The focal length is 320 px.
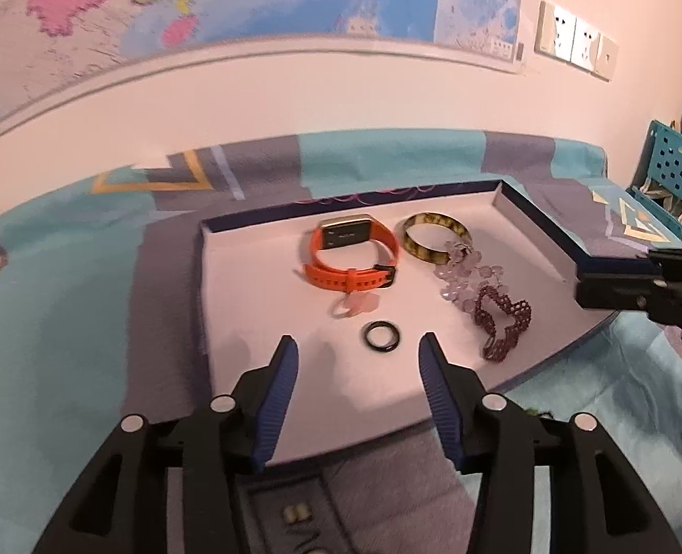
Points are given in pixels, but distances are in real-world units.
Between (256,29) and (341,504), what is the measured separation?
1.221 feet

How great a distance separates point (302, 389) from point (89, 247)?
0.269 metres

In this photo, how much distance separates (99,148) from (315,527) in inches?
15.05

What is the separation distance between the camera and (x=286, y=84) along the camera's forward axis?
0.284 m

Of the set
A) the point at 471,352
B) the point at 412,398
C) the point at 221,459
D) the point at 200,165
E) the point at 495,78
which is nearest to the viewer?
the point at 221,459

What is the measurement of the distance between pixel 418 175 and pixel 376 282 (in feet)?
0.695

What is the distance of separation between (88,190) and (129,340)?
8.00 inches

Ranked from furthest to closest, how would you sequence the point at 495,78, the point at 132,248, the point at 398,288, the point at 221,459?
1. the point at 495,78
2. the point at 132,248
3. the point at 398,288
4. the point at 221,459

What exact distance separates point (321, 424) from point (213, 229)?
0.166 metres

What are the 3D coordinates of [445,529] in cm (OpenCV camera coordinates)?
(4.8, 12.4, 11.4)

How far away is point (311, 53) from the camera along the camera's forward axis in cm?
26.8

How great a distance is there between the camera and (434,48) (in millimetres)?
291

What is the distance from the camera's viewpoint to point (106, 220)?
0.285 m

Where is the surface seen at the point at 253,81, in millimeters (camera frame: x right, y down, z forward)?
(-91, -196, 272)

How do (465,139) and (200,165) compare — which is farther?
(465,139)

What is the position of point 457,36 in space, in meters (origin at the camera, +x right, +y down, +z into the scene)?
(0.136, -0.286, 0.284)

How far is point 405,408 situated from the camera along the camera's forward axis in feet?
0.534

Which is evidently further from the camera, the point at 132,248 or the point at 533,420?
the point at 132,248

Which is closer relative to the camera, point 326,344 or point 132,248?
point 326,344

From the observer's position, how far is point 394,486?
0.133 metres

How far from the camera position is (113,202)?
279 millimetres

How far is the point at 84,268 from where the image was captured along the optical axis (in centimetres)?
23.2

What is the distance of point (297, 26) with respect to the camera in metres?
0.243
